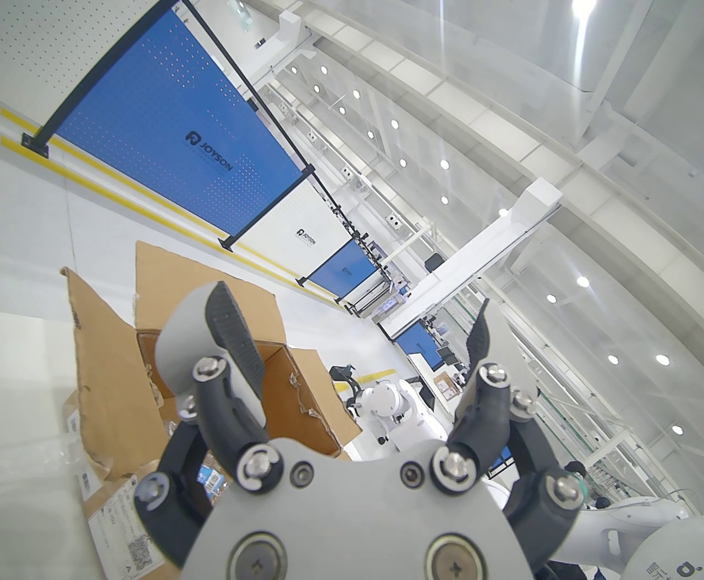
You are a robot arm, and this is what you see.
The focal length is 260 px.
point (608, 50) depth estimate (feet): 14.6
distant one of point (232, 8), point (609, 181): point (232, 8)
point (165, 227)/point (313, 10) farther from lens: point (313, 10)
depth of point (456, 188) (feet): 30.2
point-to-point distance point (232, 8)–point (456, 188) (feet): 34.7
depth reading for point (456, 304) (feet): 31.9
